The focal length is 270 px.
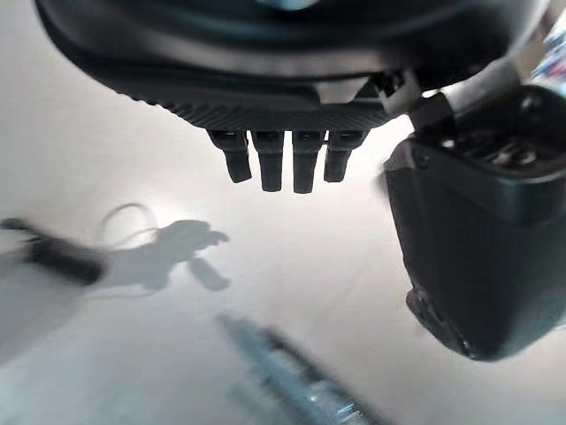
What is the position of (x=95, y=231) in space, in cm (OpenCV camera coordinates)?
(-37.7, 2.2, 51.3)

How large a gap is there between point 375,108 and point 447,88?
0.053 ft

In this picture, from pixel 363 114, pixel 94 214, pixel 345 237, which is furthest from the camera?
pixel 345 237

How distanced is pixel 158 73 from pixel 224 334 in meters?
0.581

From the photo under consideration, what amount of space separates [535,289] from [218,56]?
0.084m

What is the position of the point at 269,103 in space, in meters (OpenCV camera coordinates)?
(-0.006, -0.029, 0.066)

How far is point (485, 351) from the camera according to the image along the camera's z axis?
74 mm

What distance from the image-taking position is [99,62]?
0.050 metres

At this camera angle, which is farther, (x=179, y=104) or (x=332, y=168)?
(x=332, y=168)

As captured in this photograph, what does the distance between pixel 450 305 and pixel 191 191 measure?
568 mm

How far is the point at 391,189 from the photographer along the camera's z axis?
0.255 feet

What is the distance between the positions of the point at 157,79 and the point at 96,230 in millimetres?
577

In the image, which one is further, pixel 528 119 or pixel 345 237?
pixel 345 237

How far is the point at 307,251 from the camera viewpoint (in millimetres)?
642

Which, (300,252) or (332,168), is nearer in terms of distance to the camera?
(332,168)

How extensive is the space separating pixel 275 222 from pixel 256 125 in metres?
0.543

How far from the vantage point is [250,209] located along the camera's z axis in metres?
0.608

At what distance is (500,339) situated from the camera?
0.070 meters

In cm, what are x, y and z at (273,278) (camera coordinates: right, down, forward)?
(-4.6, 13.1, 60.6)

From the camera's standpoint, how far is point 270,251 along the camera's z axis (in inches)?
24.04

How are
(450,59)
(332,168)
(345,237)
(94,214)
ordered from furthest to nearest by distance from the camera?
(345,237)
(94,214)
(332,168)
(450,59)

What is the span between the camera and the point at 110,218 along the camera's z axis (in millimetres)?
523

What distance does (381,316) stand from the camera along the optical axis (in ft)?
2.302
